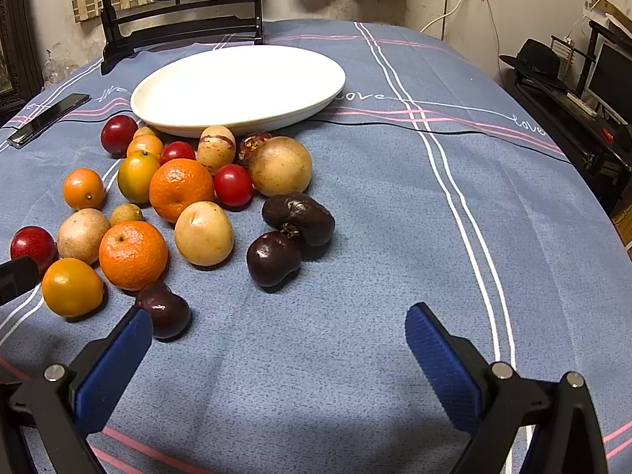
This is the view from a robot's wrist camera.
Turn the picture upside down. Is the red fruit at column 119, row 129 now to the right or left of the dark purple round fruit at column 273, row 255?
right
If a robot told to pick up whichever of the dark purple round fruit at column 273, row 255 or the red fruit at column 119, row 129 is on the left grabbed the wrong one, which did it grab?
the dark purple round fruit
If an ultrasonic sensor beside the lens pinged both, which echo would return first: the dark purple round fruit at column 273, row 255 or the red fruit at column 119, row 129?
the dark purple round fruit
